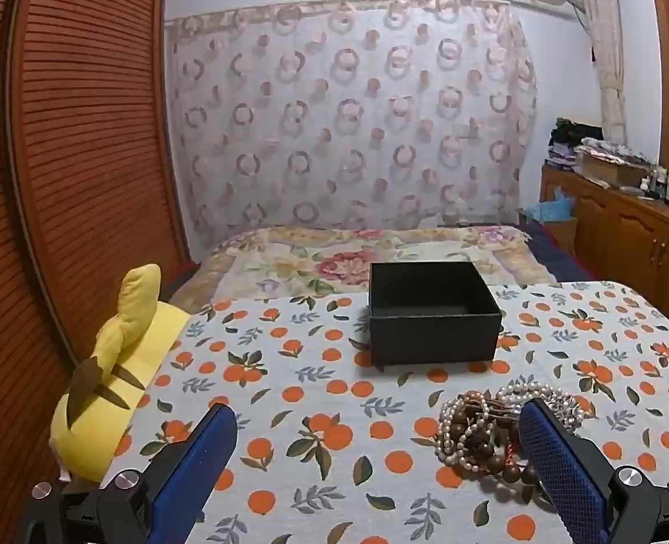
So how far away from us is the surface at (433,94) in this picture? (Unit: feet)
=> Approx. 6.3 ft.
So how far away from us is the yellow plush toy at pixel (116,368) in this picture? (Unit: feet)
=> Approx. 1.6 ft.
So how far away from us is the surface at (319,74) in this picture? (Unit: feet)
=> Approx. 6.2 ft.
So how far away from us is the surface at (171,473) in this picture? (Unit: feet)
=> Approx. 0.2 ft.
